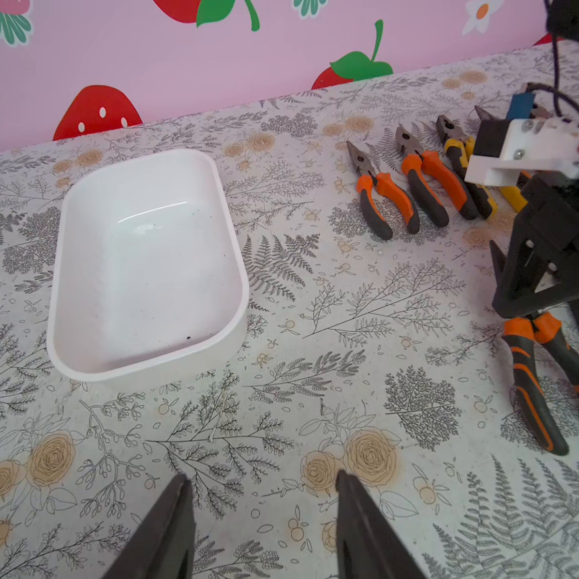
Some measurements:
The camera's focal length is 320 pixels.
- How far must the fingertips go to be at the white storage box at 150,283?
a) 31 mm b) 65 mm c) 136 mm d) 282 mm
- d) 282 mm
- What left-right and up-down translation of the end effector aligns it with the pliers at 376,180, leaving depth alone?
a) 117 mm right, then 36 mm up b) 117 mm left, then 36 mm up c) 117 mm right, then 36 mm down d) 117 mm left, then 36 mm down
- a) 117 mm right, then 36 mm up
- Along the approach axis only, how far from the fingertips to the pliers at 376,180?
a) 707 mm b) 148 mm c) 67 mm d) 323 mm
- d) 323 mm
